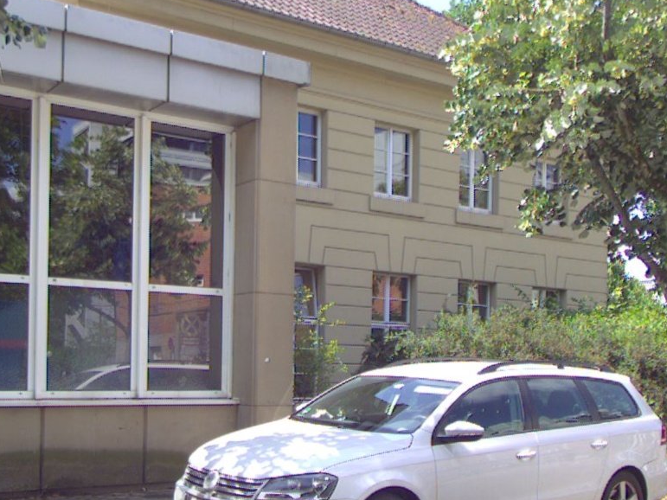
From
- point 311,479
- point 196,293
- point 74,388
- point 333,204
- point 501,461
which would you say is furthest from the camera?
point 333,204

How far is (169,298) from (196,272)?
1089mm

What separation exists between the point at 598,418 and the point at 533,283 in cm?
1534

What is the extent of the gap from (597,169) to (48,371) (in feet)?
22.7

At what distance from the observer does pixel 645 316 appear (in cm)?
1771

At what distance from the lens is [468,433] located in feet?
19.6

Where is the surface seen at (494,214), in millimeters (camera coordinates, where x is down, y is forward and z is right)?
(-758, 21321, 3750)

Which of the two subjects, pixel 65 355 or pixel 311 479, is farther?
pixel 65 355

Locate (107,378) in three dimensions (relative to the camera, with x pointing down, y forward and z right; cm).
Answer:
(148, 1003, -274)

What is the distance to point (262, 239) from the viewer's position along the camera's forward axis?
9.82 metres

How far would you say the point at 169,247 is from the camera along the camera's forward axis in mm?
11390

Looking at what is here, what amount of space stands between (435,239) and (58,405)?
12.9m

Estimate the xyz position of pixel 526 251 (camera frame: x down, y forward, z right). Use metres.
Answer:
(0.09, 22.06, 4.68)

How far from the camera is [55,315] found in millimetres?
9803

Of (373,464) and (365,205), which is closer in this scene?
(373,464)

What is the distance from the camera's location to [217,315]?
9.93 m

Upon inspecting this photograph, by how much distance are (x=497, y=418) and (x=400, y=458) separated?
106 cm

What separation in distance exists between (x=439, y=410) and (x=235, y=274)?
4.24 meters

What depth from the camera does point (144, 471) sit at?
29.4ft

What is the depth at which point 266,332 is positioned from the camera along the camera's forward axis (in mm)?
9708

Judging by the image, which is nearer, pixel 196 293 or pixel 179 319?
pixel 196 293

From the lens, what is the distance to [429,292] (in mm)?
19899

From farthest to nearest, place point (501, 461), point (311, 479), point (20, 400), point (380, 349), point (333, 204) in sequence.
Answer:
point (333, 204)
point (380, 349)
point (20, 400)
point (501, 461)
point (311, 479)
